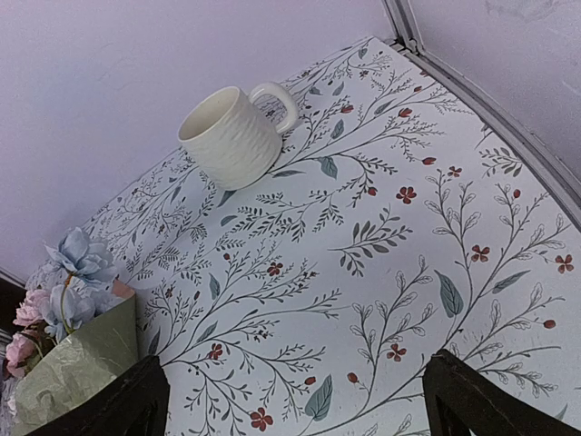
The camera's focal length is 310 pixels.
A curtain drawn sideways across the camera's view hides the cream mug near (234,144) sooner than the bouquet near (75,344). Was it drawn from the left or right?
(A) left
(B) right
B
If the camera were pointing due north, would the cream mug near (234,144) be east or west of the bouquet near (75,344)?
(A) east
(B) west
A
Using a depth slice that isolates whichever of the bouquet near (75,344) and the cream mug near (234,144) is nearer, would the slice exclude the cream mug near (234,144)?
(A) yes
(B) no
A
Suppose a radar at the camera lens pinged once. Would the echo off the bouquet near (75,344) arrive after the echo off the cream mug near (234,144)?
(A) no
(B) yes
A
